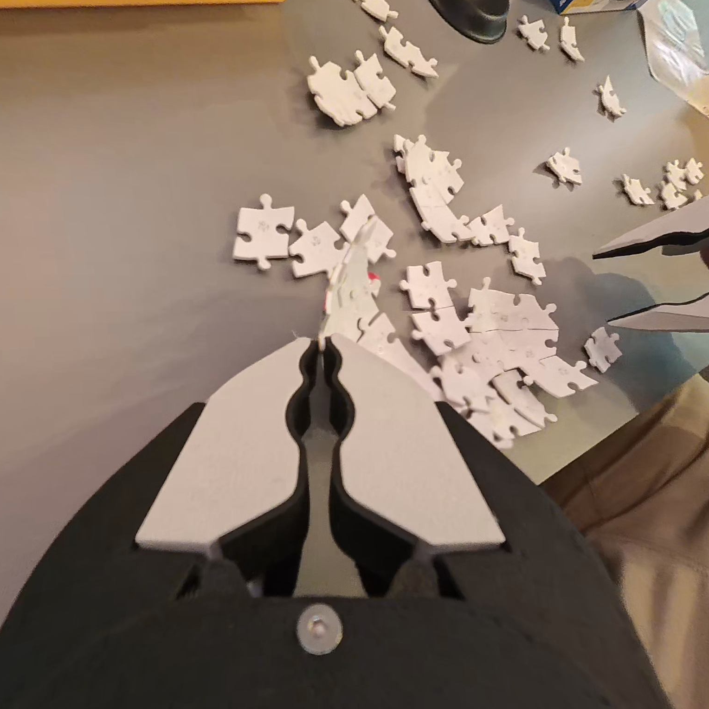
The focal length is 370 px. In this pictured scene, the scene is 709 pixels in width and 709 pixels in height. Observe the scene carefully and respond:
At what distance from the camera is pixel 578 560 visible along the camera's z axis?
0.063 metres

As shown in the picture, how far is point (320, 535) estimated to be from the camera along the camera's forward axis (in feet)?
0.516

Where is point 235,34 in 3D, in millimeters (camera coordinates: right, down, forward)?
(-67, -172, 204)

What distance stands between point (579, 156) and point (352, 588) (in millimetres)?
376

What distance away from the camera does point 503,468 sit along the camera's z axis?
7.9 centimetres

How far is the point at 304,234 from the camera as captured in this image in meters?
0.189

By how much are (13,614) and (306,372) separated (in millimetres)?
80

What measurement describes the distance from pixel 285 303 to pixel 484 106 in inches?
9.30

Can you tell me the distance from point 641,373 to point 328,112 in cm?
28.6

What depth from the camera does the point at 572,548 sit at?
0.065 metres

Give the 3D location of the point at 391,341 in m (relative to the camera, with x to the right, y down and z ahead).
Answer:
(0.017, -0.006, 0.200)

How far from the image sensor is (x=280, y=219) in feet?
0.606

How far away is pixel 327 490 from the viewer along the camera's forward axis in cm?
16.4

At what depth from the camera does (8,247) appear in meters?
0.129

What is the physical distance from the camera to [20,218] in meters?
0.133

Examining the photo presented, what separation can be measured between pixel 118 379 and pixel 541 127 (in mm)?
362

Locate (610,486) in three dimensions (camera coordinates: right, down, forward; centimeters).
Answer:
(20.7, 11.0, 32.6)

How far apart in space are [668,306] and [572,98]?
23.0 cm
